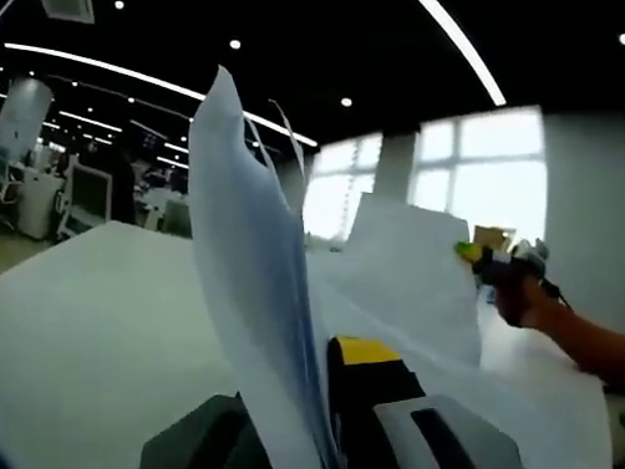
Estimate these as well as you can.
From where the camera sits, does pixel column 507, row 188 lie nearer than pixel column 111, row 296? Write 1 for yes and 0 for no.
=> 0
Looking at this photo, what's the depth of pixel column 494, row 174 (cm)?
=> Its depth is about 225 cm.
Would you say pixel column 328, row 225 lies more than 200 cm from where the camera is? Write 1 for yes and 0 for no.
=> 1
